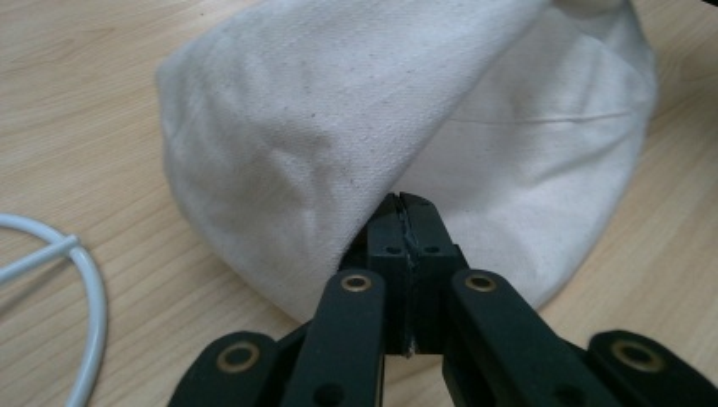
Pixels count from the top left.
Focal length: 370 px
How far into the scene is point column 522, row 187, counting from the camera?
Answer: 17.7 cm
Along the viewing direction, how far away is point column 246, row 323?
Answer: 14.2 cm
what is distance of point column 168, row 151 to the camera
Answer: 10.9 cm
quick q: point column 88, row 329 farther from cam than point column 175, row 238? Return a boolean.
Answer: False
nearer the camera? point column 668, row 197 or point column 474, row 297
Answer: Point column 474, row 297
